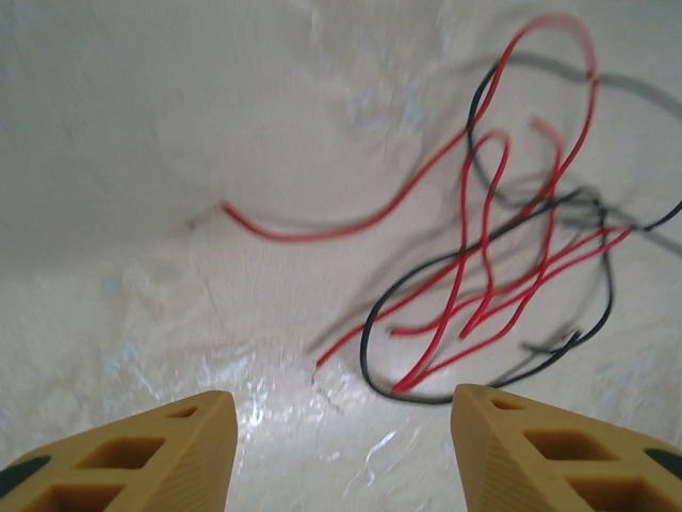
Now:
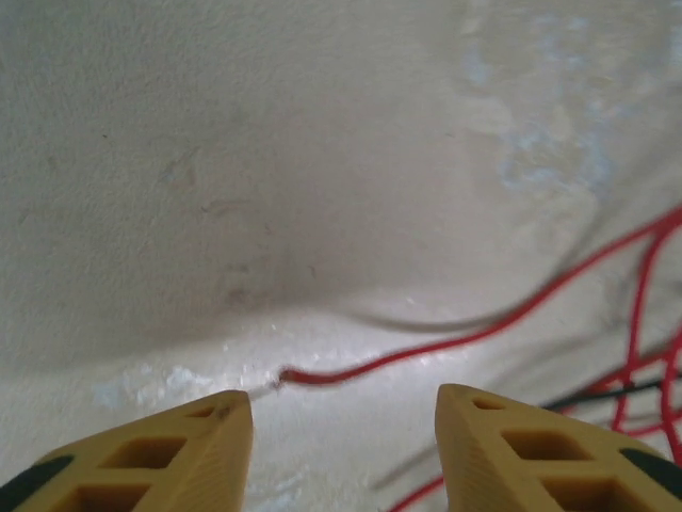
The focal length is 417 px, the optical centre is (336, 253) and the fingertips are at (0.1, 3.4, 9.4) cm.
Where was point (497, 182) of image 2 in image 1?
[351, 128]
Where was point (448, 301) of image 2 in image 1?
[335, 205]
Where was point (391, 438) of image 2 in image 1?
[314, 311]
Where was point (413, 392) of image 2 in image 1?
[324, 274]
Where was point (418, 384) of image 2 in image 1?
[326, 267]
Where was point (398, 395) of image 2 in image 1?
[313, 277]
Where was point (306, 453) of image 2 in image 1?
[254, 324]
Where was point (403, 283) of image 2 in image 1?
[301, 195]
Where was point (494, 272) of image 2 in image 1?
[363, 184]
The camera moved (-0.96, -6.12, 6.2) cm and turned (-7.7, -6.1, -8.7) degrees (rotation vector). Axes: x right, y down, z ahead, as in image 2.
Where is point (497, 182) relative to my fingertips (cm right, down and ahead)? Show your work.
Same point in image 1: (351, 128)
Lens distortion: small
Corrected for the turn = (351, 128) rotated by (7.7, 6.1, 8.7) degrees = (422, 70)
Parallax in y = 70 - 182 = -112 px
Pixels from centre = 70 - 253 = -183 px
Depth = (focal length * move down - pixels from centre * move ahead) / parallax = (417 * (-6.12) - (-183) * 6.2) / (-112) = (-2552.04 - (-1134.6)) / (-112) = -1417.44 / (-112) = 12.7 cm
Right of the camera = (x - centre x) * depth / focal length = (497 - 336) * 12.7 / 417 = 4.9 cm
Down from the camera = (y - centre y) * depth / focal length = (182 - 253) * 12.7 / 417 = -2.2 cm
From the fingertips = (right, down, depth) - fingertips = (4.9, -2.2, 12.7) - (0.1, 3.4, 9.4) = (4.8, -5.6, 3.3) cm
If I closed now, would that point be between the fingertips? no
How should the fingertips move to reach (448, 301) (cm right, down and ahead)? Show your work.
Same point in image 1: (335, 205)
Lens distortion: small
Corrected for the turn = (335, 205) rotated by (7.7, 6.1, 8.7) degrees = (392, 150)
Parallax in y = 150 - 301 = -151 px
Pixels from centre = 150 - 253 = -103 px
Depth = (focal length * move down - pixels from centre * move ahead) / parallax = (417 * (-6.12) - (-103) * 6.2) / (-151) = (-2552.04 - (-638.6)) / (-151) = -1913.44 / (-151) = 12.7 cm
Right of the camera = (x - centre x) * depth / focal length = (448 - 336) * 12.7 / 417 = 3.4 cm
Down from the camera = (y - centre y) * depth / focal length = (301 - 253) * 12.7 / 417 = 1.5 cm
From the fingertips = (right, down, depth) - fingertips = (3.4, 1.5, 12.7) - (0.1, 3.4, 9.4) = (3.3, -1.9, 3.3) cm
If I closed now, would that point be between the fingertips? no
